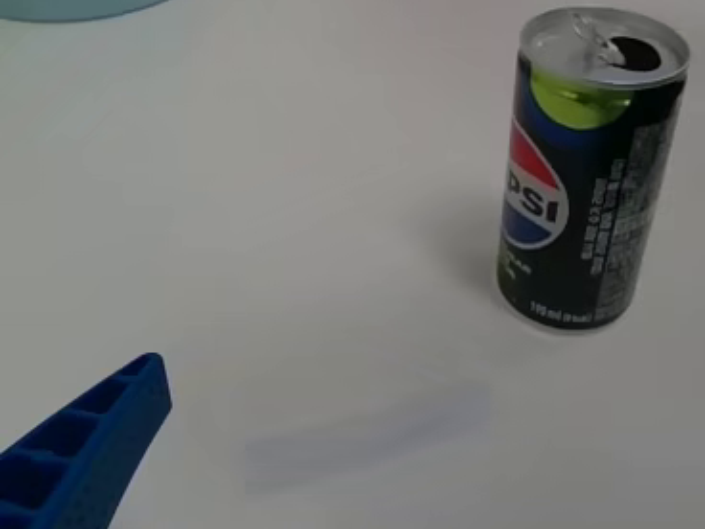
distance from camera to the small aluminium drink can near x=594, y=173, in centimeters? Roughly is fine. Around 23 centimeters.
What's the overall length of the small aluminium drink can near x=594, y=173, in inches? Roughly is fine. Around 4 inches.
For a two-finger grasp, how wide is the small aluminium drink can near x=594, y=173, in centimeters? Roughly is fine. Around 5 centimeters.
